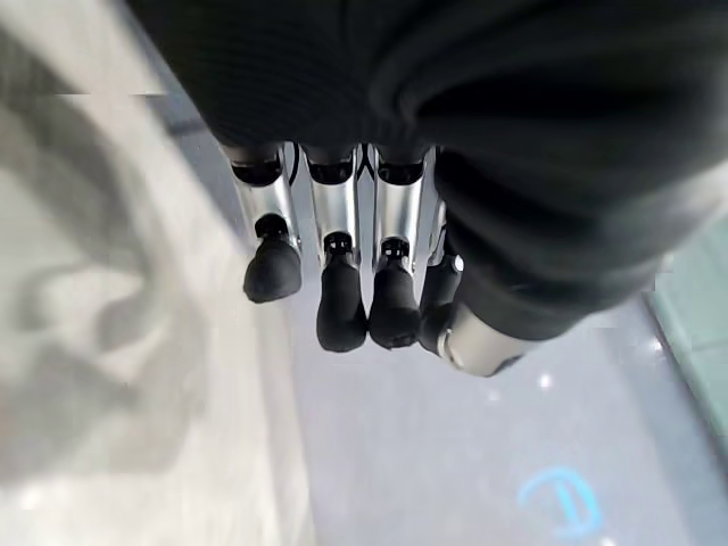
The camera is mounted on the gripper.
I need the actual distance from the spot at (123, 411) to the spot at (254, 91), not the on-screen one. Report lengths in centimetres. 11.2 centimetres
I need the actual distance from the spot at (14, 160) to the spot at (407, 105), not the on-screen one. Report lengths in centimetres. 10.5 centimetres
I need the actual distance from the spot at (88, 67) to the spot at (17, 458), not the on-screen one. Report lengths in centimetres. 13.5 centimetres
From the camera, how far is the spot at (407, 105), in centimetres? 5.9 centimetres
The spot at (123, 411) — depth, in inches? 4.7 inches
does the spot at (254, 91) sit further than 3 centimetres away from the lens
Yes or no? yes
